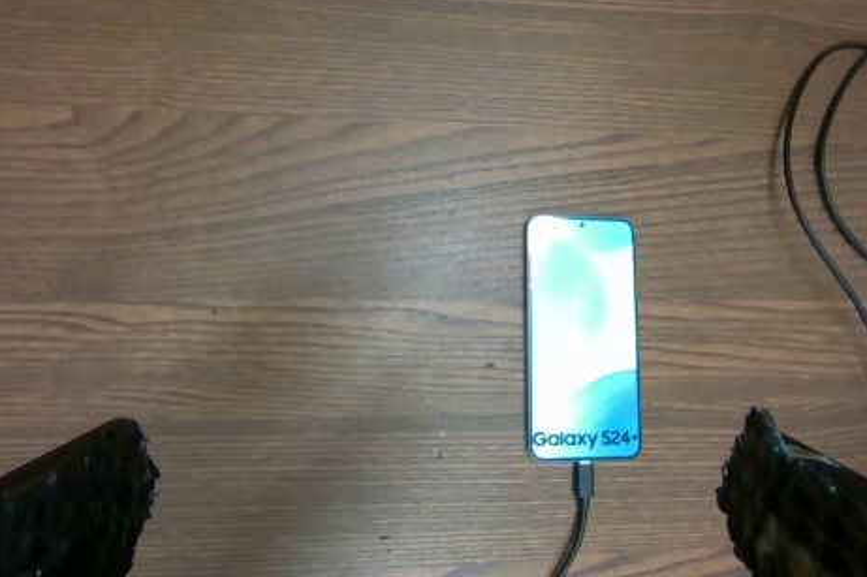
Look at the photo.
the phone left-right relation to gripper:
right
